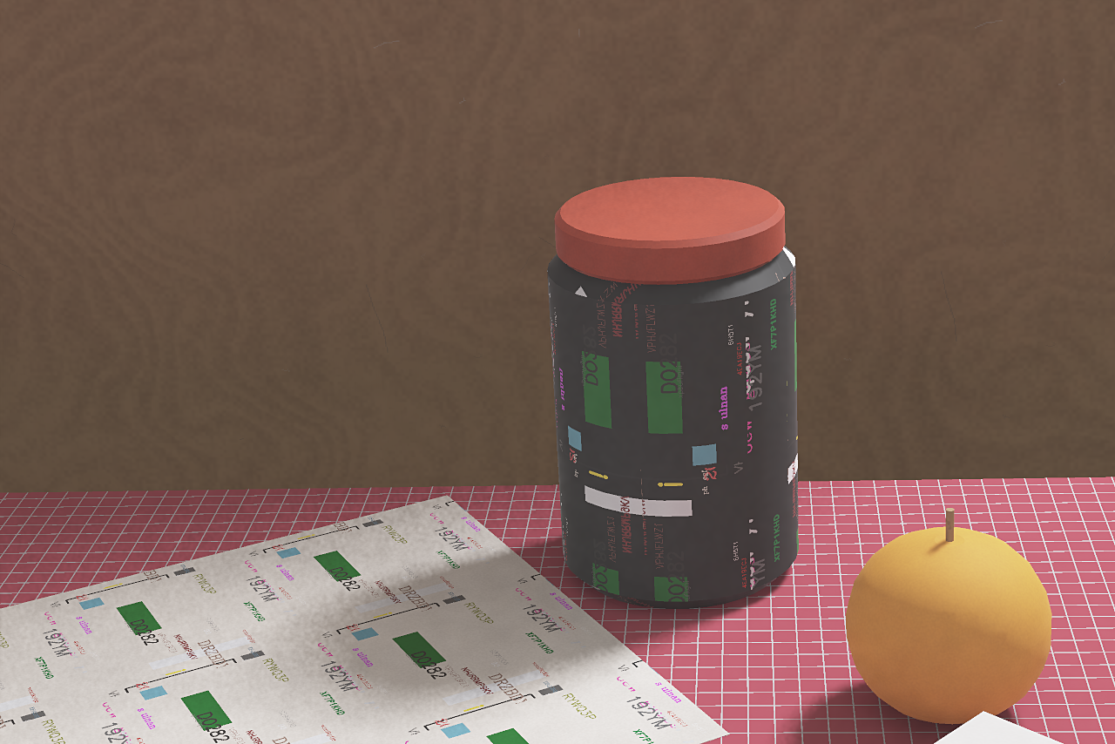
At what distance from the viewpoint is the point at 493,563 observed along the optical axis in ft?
2.509

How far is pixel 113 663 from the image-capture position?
70.9 cm

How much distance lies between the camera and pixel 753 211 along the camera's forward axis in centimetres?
70.1

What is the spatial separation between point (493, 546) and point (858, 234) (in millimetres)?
232

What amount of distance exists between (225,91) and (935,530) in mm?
401

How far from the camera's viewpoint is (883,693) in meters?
0.635

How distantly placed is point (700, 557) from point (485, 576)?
87mm

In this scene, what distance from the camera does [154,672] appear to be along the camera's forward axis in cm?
70.1

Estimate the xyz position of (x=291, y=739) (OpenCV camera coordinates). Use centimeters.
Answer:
(-8.3, 11.4, 65.7)

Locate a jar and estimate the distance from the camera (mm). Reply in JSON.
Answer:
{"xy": [675, 389], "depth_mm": 689}

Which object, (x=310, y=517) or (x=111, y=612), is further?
(x=310, y=517)

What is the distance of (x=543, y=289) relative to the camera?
922 mm

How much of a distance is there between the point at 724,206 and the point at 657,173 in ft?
0.637

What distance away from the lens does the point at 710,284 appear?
682mm

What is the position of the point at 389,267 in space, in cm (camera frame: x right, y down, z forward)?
(-7.3, -4.6, 92.4)

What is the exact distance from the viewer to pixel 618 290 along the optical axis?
0.685 metres

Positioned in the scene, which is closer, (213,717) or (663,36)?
(213,717)

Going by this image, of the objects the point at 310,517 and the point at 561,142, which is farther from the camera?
the point at 561,142
